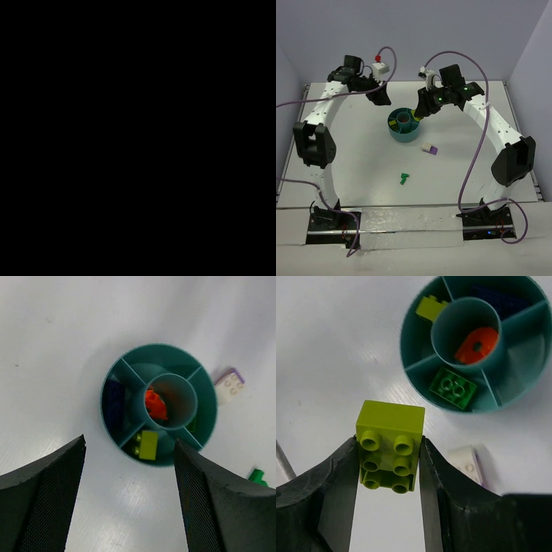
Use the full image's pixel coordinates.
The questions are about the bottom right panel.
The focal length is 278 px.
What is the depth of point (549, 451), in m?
0.324
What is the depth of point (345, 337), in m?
0.437
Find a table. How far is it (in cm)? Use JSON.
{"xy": [309, 327], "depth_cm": 46.7}
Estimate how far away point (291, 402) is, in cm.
48.3
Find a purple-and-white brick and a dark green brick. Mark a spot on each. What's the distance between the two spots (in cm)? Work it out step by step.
Purple-and-white brick: pixel (467, 459), depth ≈ 32.7 cm
Dark green brick: pixel (453, 388), depth ≈ 31.8 cm
Offset across the image ≈ 8.4 cm
Depth offset = 32.7 − 31.8 = 0.9 cm
Distance = √(offset across the image² + depth offset²) = √(8.4² + 0.9²) = 8.4 cm
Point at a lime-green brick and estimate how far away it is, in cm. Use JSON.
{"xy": [390, 426], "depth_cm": 12.7}
